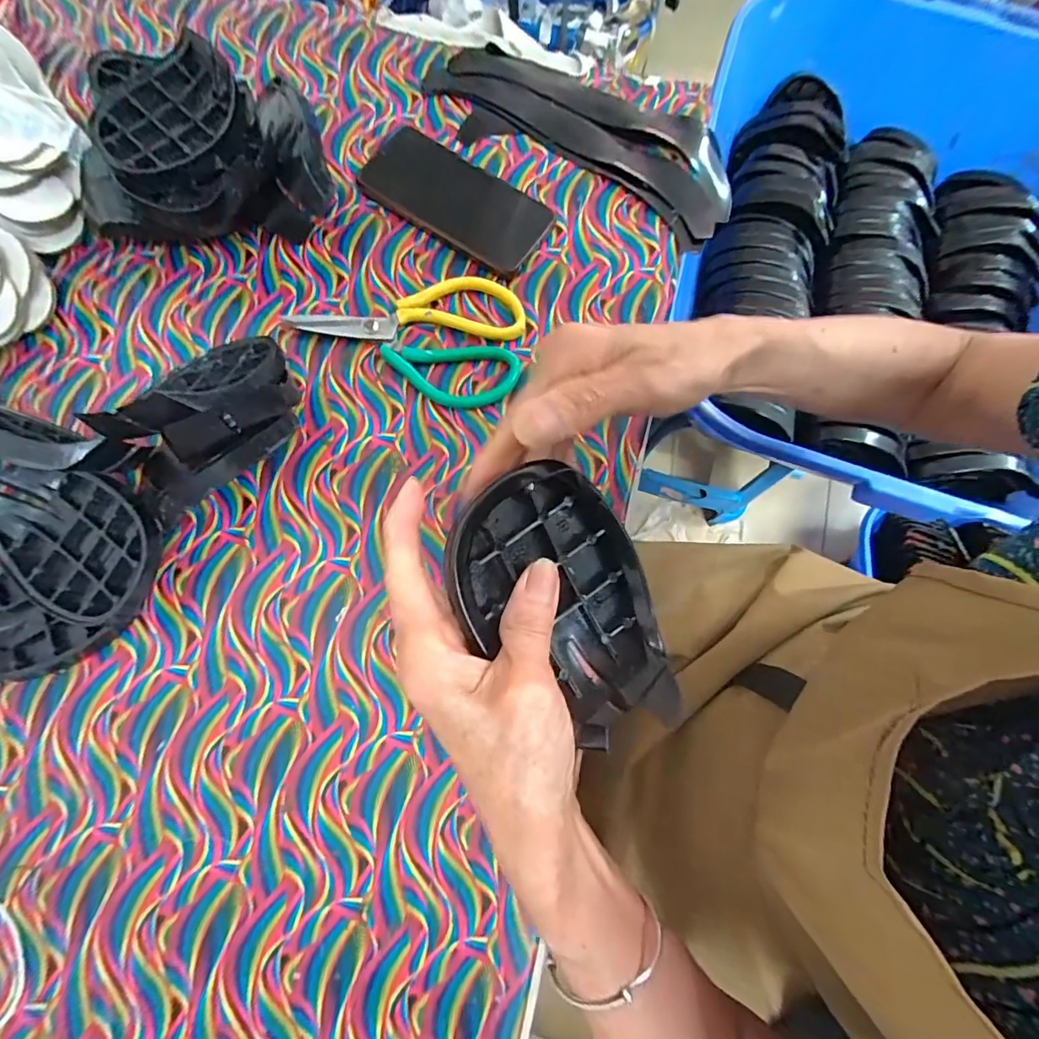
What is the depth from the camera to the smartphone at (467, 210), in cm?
42.0
